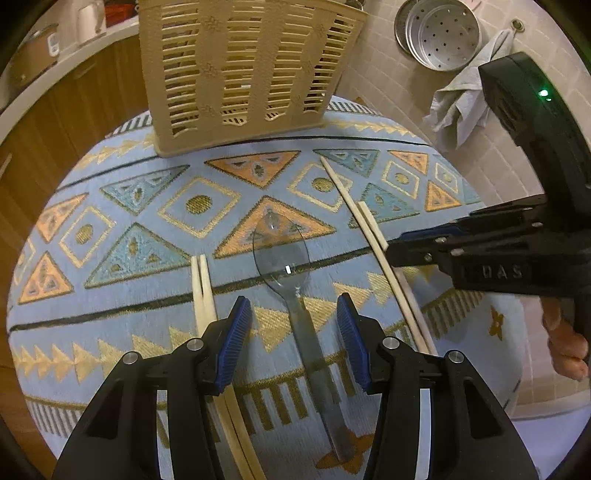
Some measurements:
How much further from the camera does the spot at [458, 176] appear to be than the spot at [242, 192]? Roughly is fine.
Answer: Approximately 11 cm
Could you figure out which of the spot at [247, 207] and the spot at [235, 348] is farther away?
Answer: The spot at [247, 207]
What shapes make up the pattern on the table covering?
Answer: It has rows of triangles and diamonds, along with stripes and zigzag borders.
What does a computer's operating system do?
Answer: It manages the computer's hardware and lets other programs run on it.
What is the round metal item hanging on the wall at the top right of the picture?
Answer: It is a metal strainer or colander with holes in it.
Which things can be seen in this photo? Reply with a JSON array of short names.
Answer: ["plastic basket", "spoon", "chopsticks", "patterned cloth", "gripper jaws", "second robotic gripper", "colander", "hanging towel", "worktop", "wooden cabinets", "person's fingers or toes"]
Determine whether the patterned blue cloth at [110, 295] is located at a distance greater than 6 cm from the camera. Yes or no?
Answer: Yes
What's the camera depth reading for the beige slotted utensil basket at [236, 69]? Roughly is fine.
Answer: Approximately 13 cm
